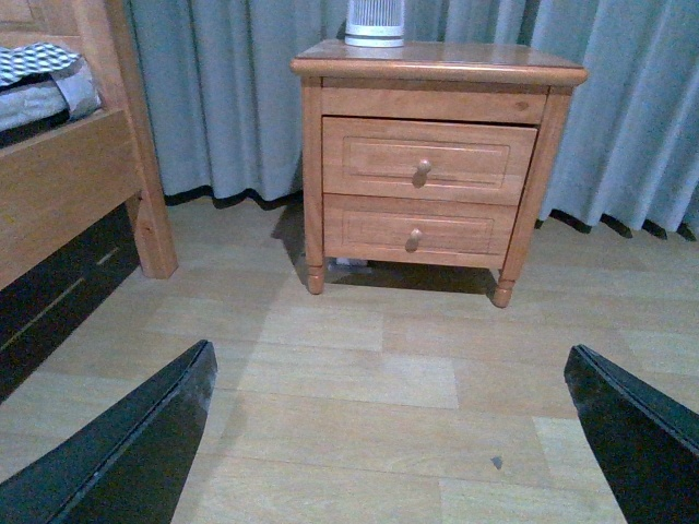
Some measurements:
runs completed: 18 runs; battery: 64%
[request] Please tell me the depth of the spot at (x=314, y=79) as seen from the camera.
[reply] 0.721m
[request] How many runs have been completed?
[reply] 18 runs
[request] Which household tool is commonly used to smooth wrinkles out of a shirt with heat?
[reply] A clothes iron
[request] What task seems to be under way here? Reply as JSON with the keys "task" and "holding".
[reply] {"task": "unclear; the open gripper is facing a wooden cabinet, possibly approaching it", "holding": null}
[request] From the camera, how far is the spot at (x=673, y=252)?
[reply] 1.172m
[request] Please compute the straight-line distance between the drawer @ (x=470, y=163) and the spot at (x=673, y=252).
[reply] 0.788m
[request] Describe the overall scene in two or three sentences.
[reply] A wooden cabinet on short legs stands on a pale wood-look floor in front of blue-grey curtains, with a pale cylindrical object on top. Part of a wooden bed frame with bedding is visible on the left. Two dark gripper fingers reach in from the lower left and right sides.
